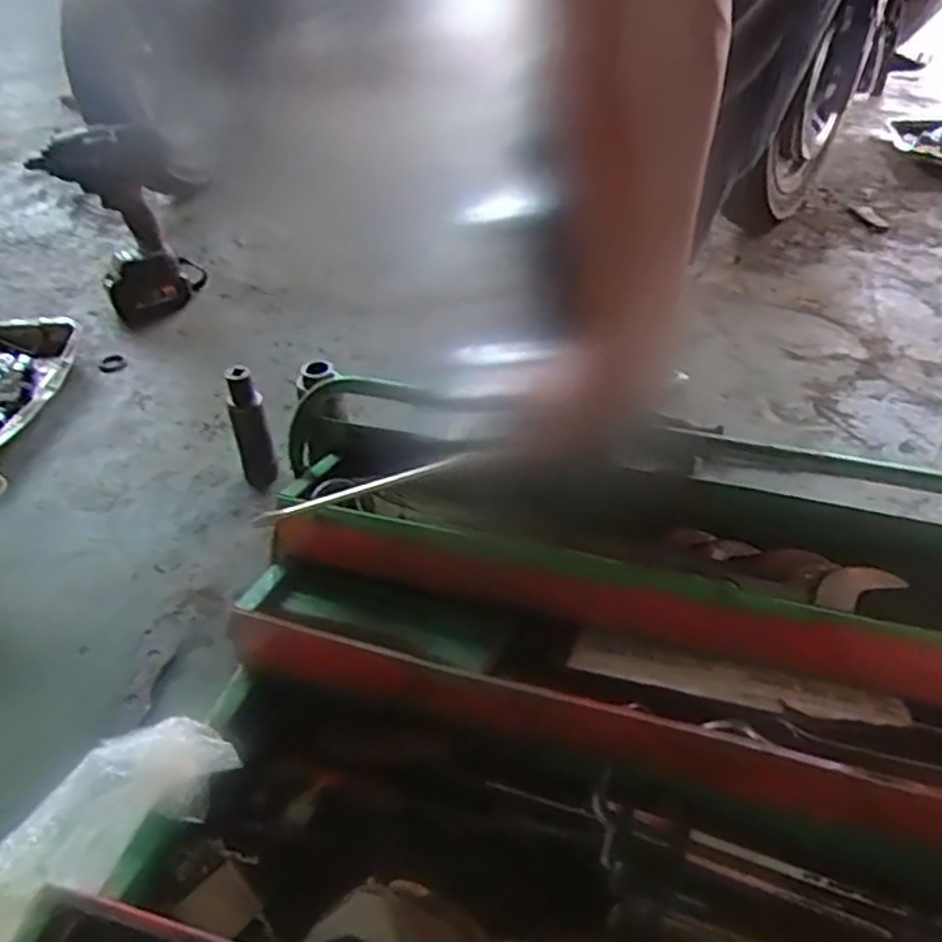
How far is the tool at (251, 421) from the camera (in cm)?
81.6
